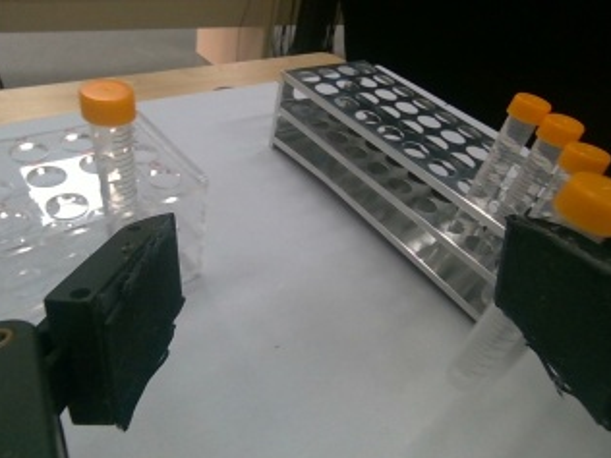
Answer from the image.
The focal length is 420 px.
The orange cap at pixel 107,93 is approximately 2.0 cm in width.
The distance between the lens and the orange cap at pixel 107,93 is 16.5 cm.
